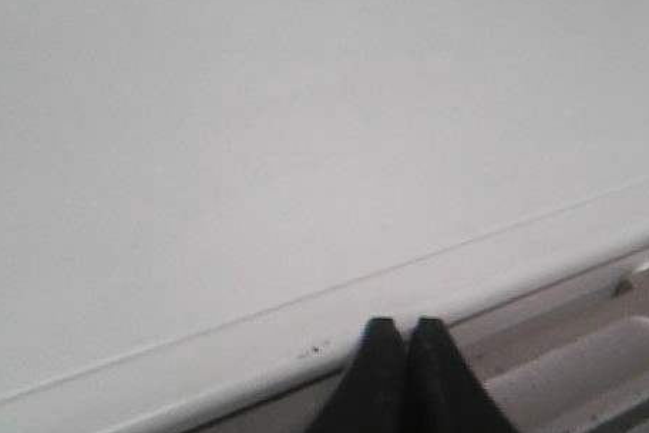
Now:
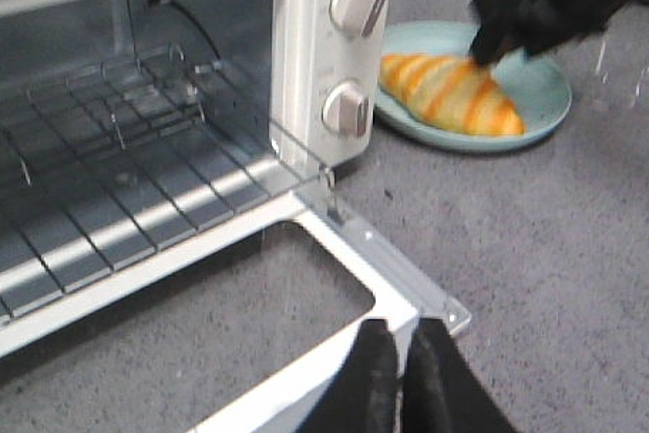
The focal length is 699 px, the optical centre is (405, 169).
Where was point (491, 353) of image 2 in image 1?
out of view
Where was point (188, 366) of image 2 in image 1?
out of view
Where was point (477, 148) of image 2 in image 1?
out of view
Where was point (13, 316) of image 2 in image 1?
out of view
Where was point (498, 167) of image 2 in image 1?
out of view
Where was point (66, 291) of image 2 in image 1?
out of view
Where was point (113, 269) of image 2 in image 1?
out of view
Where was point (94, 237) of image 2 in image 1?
out of view
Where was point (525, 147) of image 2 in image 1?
out of view
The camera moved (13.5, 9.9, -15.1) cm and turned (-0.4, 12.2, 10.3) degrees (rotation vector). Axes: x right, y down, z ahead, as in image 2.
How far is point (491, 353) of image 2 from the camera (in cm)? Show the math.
In image 1: out of view, so can't triangulate
Depth ≈ 42.0 cm
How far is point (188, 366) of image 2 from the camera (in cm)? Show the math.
In image 1: out of view, so can't triangulate
Depth ≈ 38.1 cm
